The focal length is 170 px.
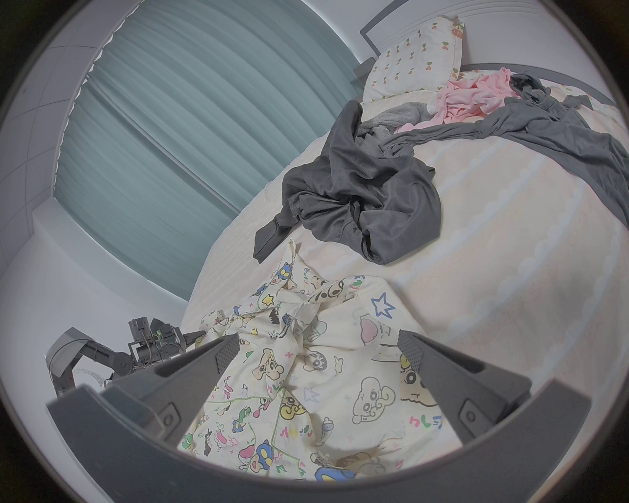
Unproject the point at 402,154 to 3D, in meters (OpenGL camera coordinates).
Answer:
(0.179, 0.197, -0.287)

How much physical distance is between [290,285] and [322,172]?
0.206 meters

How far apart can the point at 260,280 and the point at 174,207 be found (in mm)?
1600

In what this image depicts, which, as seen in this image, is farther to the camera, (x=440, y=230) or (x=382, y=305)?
(x=440, y=230)

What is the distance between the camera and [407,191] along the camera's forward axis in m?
0.197

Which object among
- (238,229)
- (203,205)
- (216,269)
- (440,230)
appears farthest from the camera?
(203,205)

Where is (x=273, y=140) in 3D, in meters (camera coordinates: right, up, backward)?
(-0.328, 0.896, -1.196)

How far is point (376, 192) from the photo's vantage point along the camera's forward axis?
0.234 metres

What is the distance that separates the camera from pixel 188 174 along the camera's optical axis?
1.185 meters

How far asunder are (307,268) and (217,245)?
3.915 feet

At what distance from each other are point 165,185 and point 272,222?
1.554 m

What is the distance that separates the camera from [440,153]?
234 mm

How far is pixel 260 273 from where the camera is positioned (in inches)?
16.19

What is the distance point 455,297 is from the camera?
0.426 ft

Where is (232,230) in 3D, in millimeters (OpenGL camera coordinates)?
(-540, 142, -1057)

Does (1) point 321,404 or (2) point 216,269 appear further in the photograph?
(2) point 216,269

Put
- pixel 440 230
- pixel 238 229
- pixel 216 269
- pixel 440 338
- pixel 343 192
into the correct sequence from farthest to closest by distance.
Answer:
1. pixel 238 229
2. pixel 216 269
3. pixel 343 192
4. pixel 440 230
5. pixel 440 338

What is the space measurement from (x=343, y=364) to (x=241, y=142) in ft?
5.040

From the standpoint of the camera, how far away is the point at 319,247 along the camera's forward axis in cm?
30.9

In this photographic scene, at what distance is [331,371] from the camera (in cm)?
16.7

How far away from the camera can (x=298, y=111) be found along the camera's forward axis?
43.03 inches

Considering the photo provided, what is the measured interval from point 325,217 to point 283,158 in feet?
4.171

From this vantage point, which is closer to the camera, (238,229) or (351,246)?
(351,246)
